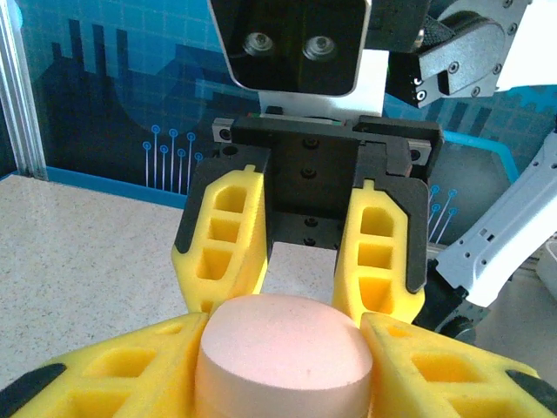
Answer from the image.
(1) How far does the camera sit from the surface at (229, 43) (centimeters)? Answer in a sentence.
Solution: The surface at (229, 43) appears at a camera distance of 10.0 cm.
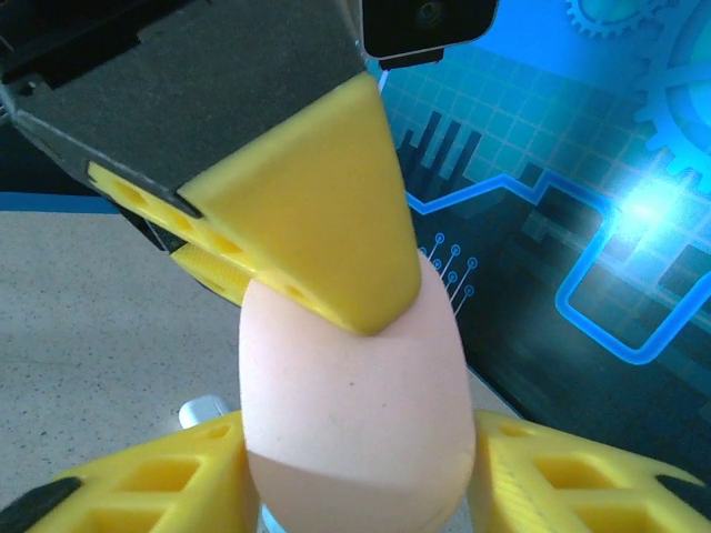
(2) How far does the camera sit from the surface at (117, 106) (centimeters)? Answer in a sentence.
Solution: The surface at (117, 106) appears at a camera distance of 6.3 cm.
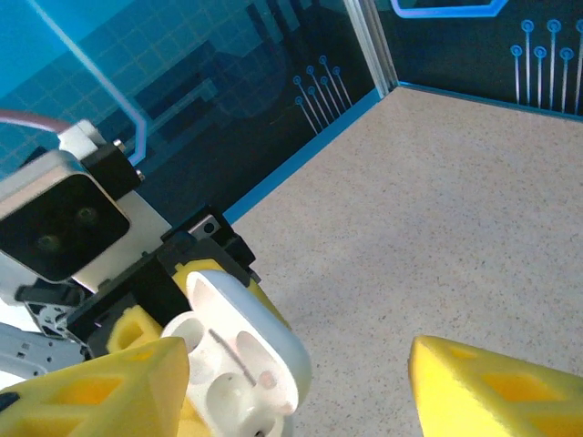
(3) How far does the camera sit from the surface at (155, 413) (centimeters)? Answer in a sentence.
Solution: The surface at (155, 413) appears at a camera distance of 7.3 cm.
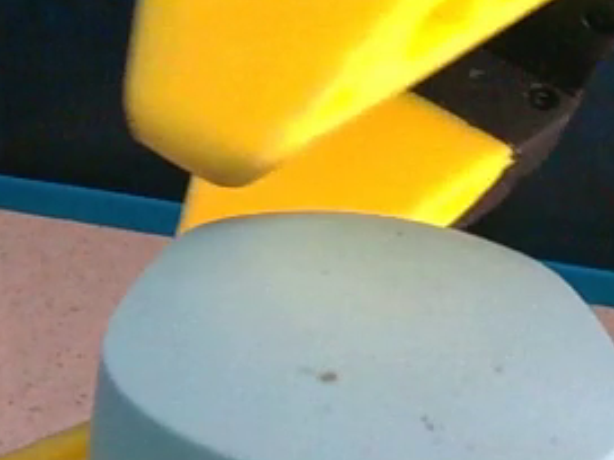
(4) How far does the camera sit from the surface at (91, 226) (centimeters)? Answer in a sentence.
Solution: The surface at (91, 226) appears at a camera distance of 71.7 cm.
